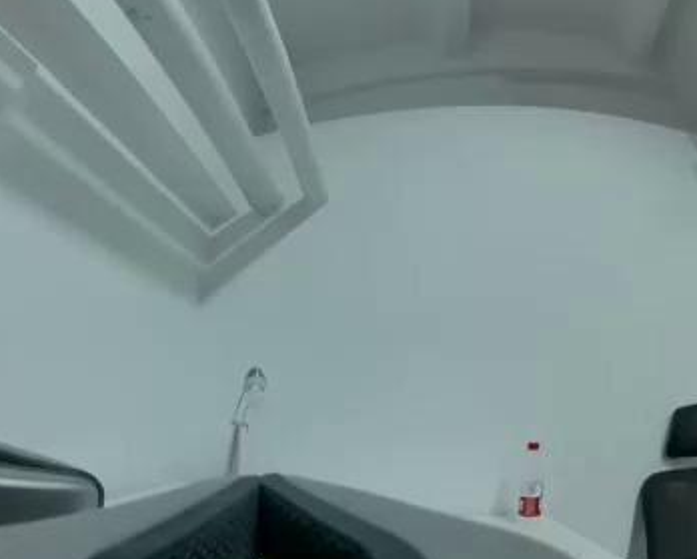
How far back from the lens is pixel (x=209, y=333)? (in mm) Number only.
1061

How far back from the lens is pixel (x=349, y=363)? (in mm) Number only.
970

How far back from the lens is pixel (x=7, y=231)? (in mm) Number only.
399

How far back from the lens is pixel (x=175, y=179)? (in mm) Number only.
1029

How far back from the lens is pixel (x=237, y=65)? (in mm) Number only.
1579

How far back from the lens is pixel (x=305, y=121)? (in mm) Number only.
916

